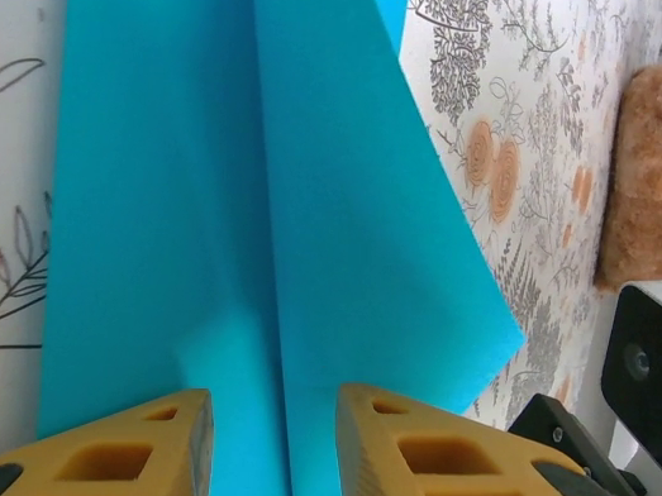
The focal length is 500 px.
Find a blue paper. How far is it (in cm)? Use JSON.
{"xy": [170, 265], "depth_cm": 8.6}
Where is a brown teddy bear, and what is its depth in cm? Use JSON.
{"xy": [639, 218], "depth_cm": 44.9}
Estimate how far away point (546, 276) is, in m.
0.337
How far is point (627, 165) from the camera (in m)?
0.444
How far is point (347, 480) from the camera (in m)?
0.084
